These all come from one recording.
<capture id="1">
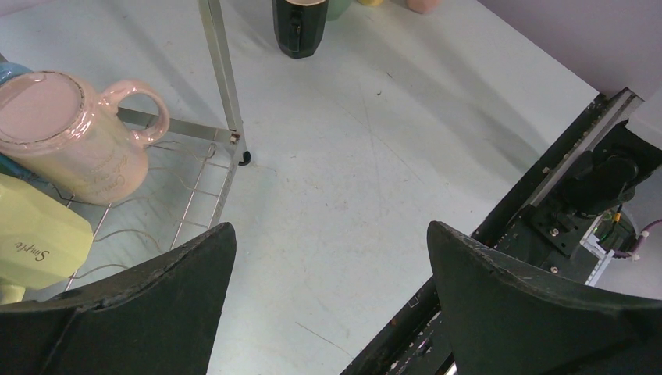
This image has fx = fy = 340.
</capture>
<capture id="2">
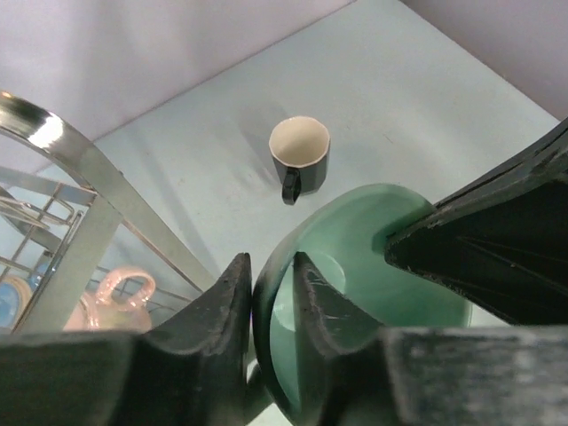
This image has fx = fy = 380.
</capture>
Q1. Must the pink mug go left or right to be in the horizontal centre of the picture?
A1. Right.

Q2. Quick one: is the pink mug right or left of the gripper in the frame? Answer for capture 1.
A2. Left.

